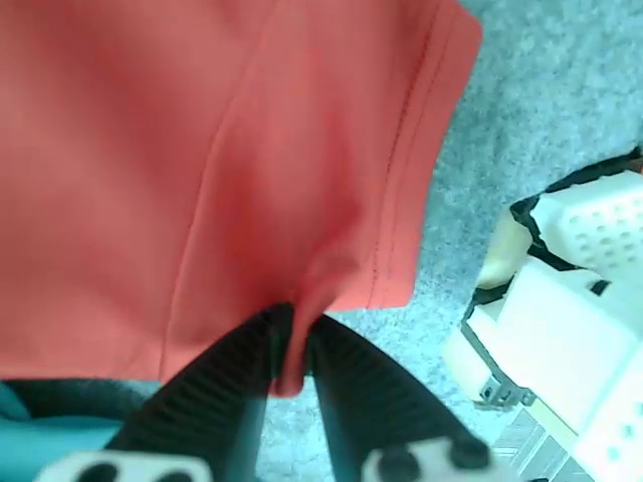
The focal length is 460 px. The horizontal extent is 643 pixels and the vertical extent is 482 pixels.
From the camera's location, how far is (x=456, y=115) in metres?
0.16

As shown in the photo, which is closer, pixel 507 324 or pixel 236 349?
pixel 236 349

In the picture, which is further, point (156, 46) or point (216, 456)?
point (156, 46)

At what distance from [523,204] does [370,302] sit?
7.8cm

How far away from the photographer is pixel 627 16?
6.54 inches

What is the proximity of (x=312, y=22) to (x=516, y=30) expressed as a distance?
75 millimetres

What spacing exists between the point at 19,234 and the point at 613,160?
0.737 feet

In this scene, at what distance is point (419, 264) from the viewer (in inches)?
6.97

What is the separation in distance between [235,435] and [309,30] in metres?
0.10

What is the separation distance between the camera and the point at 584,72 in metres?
0.17

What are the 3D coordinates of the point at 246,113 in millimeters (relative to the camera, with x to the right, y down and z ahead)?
(-18, -33, 123)

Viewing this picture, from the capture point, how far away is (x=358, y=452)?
0.260 feet

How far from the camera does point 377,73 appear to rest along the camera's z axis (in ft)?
0.42

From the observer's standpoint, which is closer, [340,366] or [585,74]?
[340,366]

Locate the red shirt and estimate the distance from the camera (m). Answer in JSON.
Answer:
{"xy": [202, 151], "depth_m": 0.123}

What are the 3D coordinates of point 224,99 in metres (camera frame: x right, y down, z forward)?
(-0.023, -0.036, 0.120)

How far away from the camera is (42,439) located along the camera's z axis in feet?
0.43

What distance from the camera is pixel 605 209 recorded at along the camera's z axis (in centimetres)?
18.1
